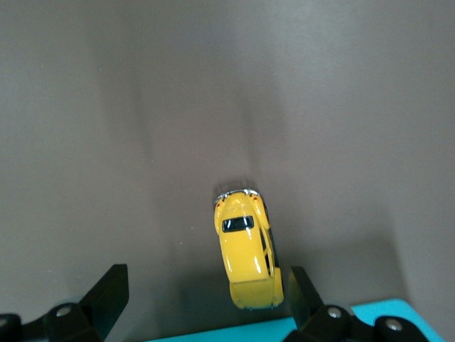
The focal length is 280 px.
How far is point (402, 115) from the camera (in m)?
0.220
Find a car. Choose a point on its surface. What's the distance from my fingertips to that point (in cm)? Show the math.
Where the fingertips would meet: at (211, 272), depth ~ 16.4 cm
Car: at (246, 251), depth ~ 22.5 cm
Forward = object depth - fingertip depth = 22.5 - 16.4 = 6.1 cm
Right of the fingertips ~ 2.5 cm
Down from the fingertips ~ 0.5 cm
Total distance = sqrt(forward**2 + right**2 + down**2) = sqrt(6.1**2 + 2.5**2 + 0.5**2) = 6.6 cm
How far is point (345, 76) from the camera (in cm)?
22.3
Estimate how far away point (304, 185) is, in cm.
24.2
